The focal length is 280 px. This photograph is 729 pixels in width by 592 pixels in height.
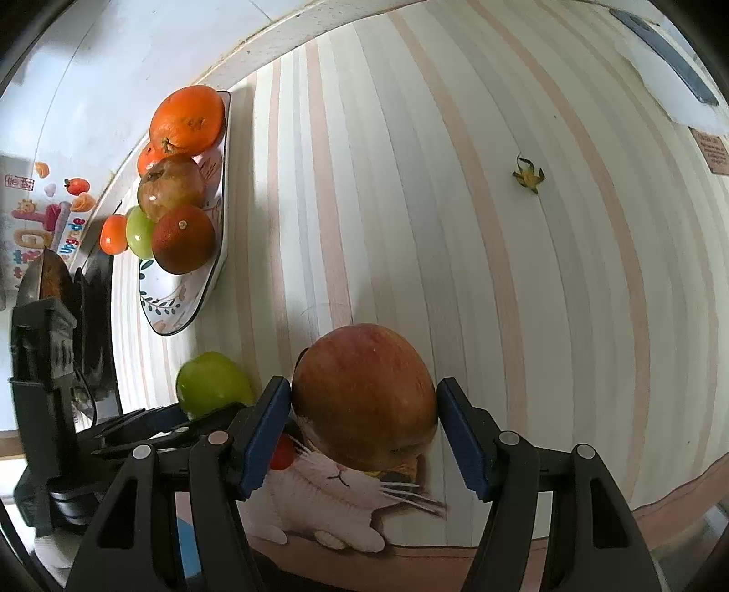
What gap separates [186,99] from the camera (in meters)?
0.160

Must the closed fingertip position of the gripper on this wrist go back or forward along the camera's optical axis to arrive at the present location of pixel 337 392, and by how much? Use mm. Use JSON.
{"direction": "back", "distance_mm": 31}

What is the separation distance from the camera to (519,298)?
0.131 m

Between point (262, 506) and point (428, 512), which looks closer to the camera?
point (428, 512)

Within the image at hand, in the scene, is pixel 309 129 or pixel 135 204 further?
pixel 135 204

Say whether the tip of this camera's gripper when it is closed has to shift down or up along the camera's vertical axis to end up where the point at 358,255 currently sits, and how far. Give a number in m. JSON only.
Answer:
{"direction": "up", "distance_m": 0.068}

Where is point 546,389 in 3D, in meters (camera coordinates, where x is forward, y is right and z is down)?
(0.122, 0.098, 0.043)

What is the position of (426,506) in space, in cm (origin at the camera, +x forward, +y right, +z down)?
(14.2, 4.0, 12.3)

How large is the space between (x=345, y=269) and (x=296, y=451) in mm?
130

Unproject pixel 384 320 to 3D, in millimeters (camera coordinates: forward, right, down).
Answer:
(159, 13, 7)

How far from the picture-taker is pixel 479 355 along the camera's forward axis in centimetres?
13.8

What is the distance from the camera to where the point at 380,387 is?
0.095m

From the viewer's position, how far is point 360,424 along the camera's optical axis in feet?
0.309

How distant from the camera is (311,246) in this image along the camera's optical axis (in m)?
0.179

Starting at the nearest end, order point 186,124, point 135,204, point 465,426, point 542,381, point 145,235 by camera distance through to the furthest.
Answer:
point 465,426 → point 542,381 → point 186,124 → point 145,235 → point 135,204

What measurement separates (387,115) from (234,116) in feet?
0.593

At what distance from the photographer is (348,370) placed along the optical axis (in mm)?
100

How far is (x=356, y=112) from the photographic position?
17.1 cm

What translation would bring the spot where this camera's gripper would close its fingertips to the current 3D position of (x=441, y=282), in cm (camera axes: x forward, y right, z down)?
(1.8, 4.1, -5.1)

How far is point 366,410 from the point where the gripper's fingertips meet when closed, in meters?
0.035

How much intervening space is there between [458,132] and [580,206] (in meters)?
0.086

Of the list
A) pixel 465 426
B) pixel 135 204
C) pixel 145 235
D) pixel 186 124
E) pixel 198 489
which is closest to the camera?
pixel 198 489

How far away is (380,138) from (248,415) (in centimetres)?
17.6

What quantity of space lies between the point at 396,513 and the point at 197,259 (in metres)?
0.229

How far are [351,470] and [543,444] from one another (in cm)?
11.9

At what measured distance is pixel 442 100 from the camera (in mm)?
147
